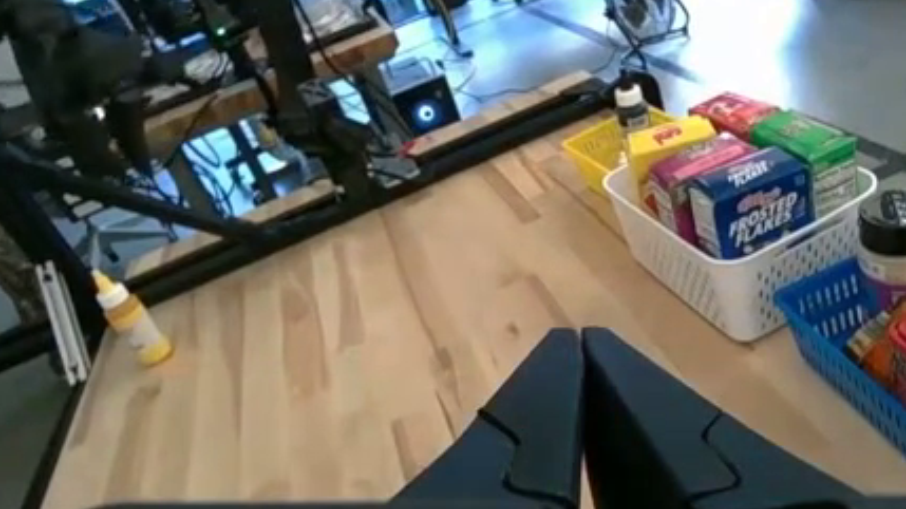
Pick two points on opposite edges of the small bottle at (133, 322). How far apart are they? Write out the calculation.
True span ≈ 11.2 cm
Opposite edges: (93, 276), (164, 358)
Apparent span = √((164 - 93)² + (358 - 276)²) = 108 px
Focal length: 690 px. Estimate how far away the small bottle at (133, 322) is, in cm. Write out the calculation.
Depth = focal length × true span / apparent span = 690 × 11.2 / 108 = 71.6 cm
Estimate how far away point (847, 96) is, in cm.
254.5
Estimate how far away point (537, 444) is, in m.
0.068
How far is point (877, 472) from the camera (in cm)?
40.4
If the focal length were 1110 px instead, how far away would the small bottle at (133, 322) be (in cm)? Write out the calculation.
Depth = focal length × true span / apparent span = 1110 × 11.2 / 108 = 115.1 cm
